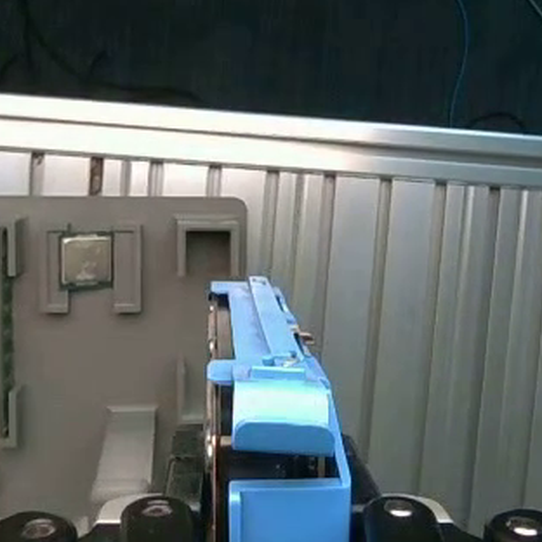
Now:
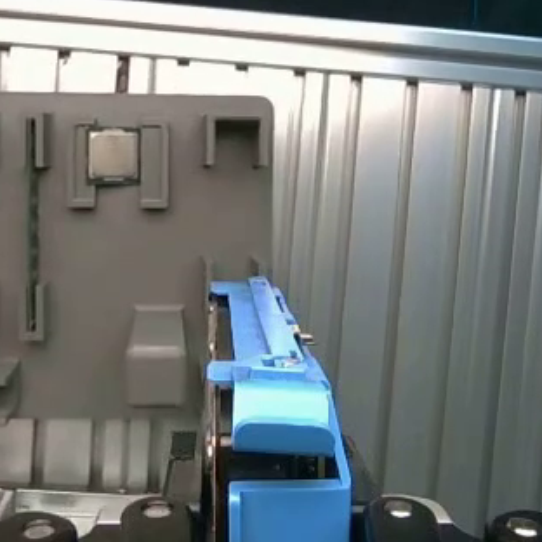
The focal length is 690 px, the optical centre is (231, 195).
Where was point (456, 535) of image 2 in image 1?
on the gripper
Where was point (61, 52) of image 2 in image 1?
[35, 154]
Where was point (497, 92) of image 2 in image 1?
[471, 189]
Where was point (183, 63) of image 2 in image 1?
[156, 164]
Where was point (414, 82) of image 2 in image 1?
[388, 179]
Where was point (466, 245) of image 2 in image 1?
[439, 341]
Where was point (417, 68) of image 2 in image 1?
[391, 166]
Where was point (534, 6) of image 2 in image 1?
[525, 39]
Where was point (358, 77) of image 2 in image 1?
[332, 176]
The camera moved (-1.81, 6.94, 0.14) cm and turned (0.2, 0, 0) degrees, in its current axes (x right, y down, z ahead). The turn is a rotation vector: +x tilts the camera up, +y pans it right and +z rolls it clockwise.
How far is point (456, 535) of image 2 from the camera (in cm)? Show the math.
In image 1: it moves with the camera, so can't triangulate
Estimated depth ≈ 10.8 cm
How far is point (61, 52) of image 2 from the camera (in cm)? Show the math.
In image 1: (35, 154)
Lens distortion: small
Corrected for the turn = (35, 154) rotated by (-0.2, 0, 0) degrees = (35, 156)
Disparity in y = 156 − 52 = 104 px
Pixels from centre = 156 − 195 = -39 px
Depth = (focal length × move down − pixels from centre × move ahead) / disparity = (690 × 6.94 − (-39) × 0.14) / 104 = (4788.6 − (-5.46)) / 104 = 4794.06 / 104 = 46.1 cm
